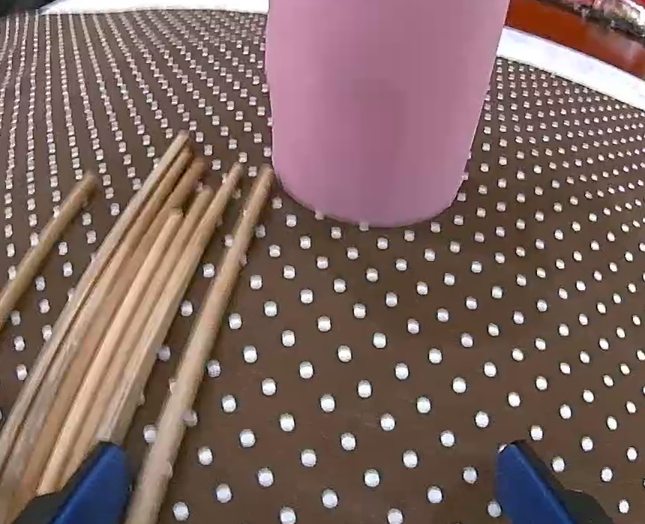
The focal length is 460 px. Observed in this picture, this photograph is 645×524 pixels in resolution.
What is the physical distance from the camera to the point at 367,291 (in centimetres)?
15.0

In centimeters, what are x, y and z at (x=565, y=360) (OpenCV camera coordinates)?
(7.9, 3.0, 13.4)

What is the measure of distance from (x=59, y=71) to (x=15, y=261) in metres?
0.197

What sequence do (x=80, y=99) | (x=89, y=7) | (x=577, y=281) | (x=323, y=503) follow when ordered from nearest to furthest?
(x=323, y=503) → (x=577, y=281) → (x=80, y=99) → (x=89, y=7)

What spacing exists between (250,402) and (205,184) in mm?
100

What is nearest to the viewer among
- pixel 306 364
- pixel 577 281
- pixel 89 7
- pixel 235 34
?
pixel 306 364

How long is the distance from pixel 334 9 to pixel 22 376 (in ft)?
0.485

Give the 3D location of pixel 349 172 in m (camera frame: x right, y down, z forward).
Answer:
(0.009, -0.031, 0.159)

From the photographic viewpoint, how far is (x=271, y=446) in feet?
0.374

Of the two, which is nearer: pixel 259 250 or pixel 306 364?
pixel 306 364

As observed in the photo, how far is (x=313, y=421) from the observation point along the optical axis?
119 millimetres

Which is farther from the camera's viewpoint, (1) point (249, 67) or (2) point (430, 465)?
(1) point (249, 67)

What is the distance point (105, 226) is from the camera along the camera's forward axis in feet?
0.547

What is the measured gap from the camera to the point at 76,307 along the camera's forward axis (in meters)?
0.137

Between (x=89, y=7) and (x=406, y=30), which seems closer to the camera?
(x=406, y=30)

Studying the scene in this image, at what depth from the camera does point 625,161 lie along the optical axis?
0.225 m

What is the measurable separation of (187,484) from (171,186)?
0.392 ft

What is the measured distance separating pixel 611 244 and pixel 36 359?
22.6 cm

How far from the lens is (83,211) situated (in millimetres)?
173

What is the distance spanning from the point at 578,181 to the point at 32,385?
0.797ft

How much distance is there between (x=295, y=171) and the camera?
0.564 feet

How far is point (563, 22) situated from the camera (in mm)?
454

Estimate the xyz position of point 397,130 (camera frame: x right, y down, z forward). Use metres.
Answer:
(0.024, -0.043, 0.144)
